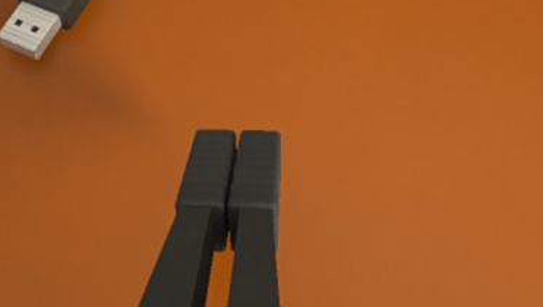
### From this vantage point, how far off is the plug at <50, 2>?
133 millimeters

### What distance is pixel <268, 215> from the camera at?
88 millimeters

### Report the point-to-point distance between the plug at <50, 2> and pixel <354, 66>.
79 millimeters

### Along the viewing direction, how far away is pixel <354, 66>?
144 millimeters

